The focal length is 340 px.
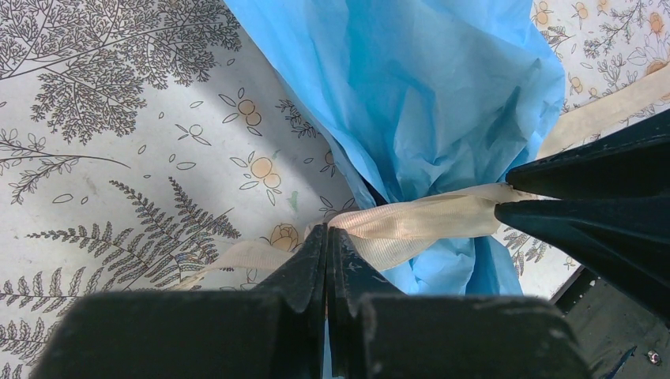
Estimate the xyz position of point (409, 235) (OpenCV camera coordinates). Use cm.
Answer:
(3.2, 1.9, 15.1)

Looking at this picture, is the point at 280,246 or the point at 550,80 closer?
the point at 550,80

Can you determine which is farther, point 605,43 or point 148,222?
point 605,43

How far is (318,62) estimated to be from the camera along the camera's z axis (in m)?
0.141

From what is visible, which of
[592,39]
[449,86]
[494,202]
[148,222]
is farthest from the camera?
[592,39]

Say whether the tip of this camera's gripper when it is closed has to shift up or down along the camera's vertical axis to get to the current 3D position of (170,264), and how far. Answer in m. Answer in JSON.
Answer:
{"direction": "down", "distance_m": 0.019}

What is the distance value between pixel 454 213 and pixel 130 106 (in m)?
0.175

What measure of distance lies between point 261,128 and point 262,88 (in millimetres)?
24

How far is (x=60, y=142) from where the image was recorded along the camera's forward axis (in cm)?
17.0

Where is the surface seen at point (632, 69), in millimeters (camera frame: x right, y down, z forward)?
(265, -111, 301)

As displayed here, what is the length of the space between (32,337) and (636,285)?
262 millimetres

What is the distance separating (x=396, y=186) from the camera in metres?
0.160

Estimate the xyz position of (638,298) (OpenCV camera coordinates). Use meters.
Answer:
(0.116, 0.040, 0.129)

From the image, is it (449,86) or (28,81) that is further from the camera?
(28,81)

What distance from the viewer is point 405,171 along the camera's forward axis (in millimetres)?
151

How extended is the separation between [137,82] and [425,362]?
207mm

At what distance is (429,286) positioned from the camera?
159mm

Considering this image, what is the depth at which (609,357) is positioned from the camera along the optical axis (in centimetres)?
25.6

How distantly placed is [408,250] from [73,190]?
0.168m

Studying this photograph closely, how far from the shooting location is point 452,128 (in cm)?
14.1

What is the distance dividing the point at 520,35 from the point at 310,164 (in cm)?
13.3

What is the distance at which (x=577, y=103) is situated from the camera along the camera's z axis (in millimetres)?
278

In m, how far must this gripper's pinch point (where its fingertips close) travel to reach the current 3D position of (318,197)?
0.059

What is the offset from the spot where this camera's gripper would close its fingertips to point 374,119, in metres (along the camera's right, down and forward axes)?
(0.020, -0.052, 0.006)

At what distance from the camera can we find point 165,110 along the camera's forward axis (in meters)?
0.186

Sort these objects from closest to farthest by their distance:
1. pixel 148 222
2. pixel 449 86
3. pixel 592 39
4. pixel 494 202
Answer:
pixel 449 86 < pixel 494 202 < pixel 148 222 < pixel 592 39

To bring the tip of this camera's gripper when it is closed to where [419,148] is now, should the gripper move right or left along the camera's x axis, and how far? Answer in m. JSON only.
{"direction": "right", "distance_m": 0.038}
